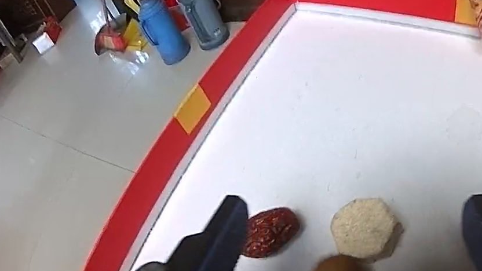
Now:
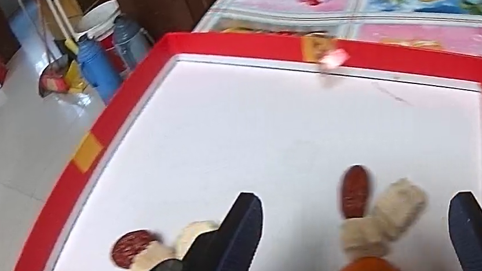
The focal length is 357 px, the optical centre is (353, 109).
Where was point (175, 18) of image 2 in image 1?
out of view
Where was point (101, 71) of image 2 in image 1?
[162, 29]
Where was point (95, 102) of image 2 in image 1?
[153, 60]
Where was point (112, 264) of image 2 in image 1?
hidden
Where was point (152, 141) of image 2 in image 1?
[274, 98]
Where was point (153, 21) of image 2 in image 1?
out of view
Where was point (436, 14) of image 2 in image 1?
out of view
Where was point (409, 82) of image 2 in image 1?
out of view
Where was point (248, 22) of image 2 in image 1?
out of view
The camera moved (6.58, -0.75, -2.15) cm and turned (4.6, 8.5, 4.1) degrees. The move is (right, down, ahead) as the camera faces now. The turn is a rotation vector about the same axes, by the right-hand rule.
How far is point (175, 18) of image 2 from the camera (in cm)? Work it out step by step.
Same point in image 1: out of view, so can't triangulate
Depth by eye ≈ 142.0 cm
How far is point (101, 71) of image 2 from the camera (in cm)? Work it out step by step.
Same point in image 1: (162, 29)
Lens distortion: too large to triangulate
Depth by eye ≈ 130.4 cm
